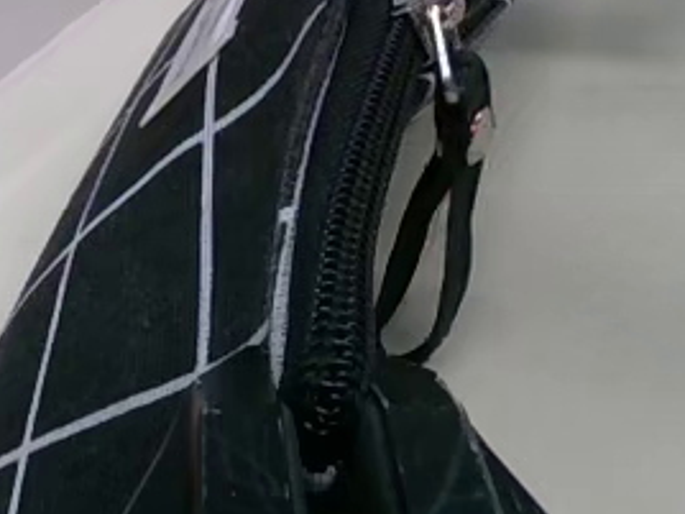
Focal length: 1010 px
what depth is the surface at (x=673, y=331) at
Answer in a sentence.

From where the picture was taken, the surface at (x=673, y=331) is about 0.174 m away.

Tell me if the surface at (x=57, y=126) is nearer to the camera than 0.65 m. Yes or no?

Yes

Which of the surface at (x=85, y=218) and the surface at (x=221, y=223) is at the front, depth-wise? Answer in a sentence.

Depth-wise, of the surface at (x=85, y=218) and the surface at (x=221, y=223), the nearer is the surface at (x=221, y=223).

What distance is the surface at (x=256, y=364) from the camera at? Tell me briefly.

The depth of the surface at (x=256, y=364) is 0.092 m.

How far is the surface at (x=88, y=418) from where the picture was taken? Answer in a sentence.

The distance between the lens and the surface at (x=88, y=418) is 0.137 m.

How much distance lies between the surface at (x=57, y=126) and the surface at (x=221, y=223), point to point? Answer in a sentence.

The surface at (x=221, y=223) lies at a distance from the surface at (x=57, y=126) of about 0.184 m.

